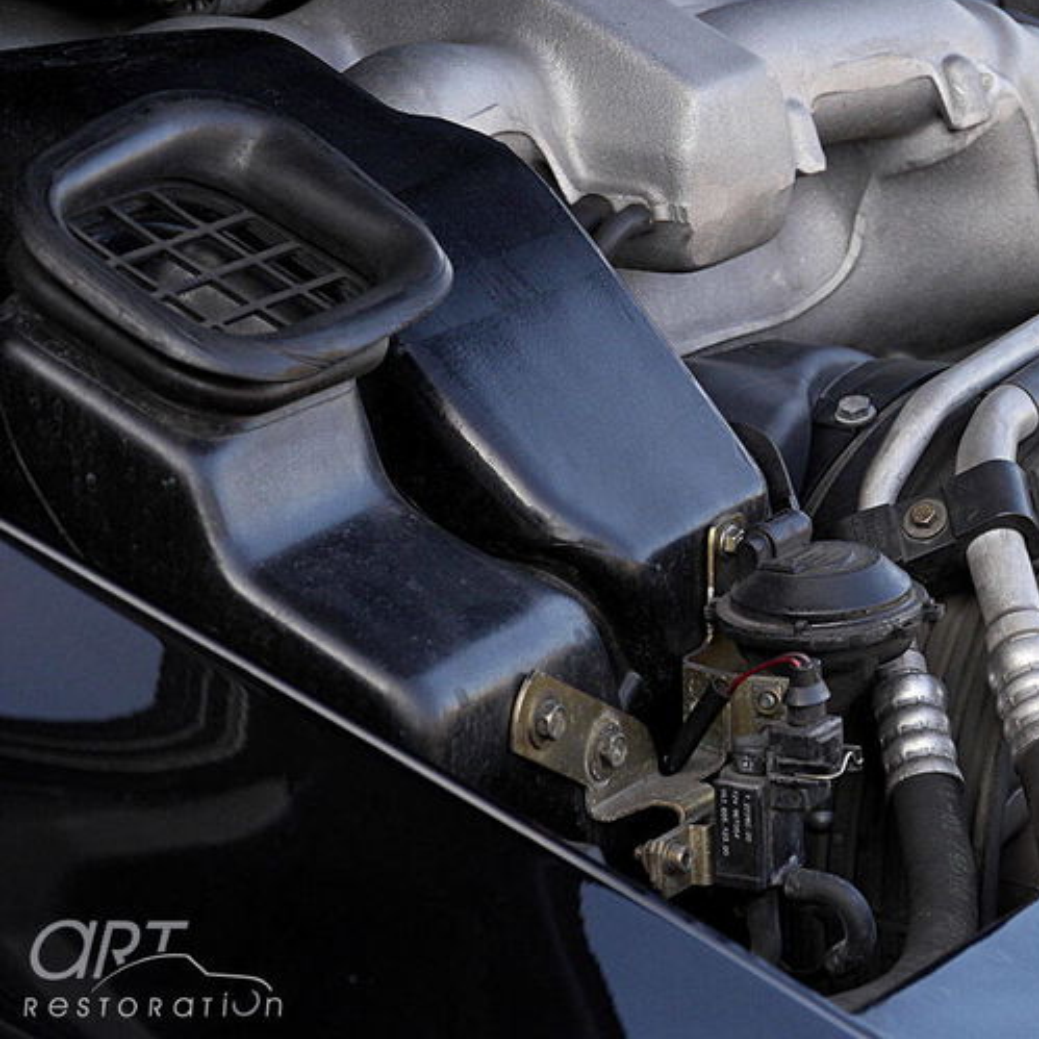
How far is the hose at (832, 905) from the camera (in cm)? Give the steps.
Opposite edges: (796, 862), (857, 970)
True span ≈ 3.9 cm
Apparent span = √((857 − 796)² + (970 − 862)²) = 124 px
Focal length ≈ 5880 px
Distance from the camera = focal length × true span / apparent span = 5880 × 3.9 / 124 = 184.9 cm
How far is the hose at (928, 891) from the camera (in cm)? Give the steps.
Opposite edges: (931, 773), (864, 1009)
True span ≈ 7.7 cm
Apparent span = √((931 − 864)² + (1009 − 773)²) = 245 px
Distance from the camera = focal length × true span / apparent span = 5880 × 7.7 / 245 = 184.8 cm
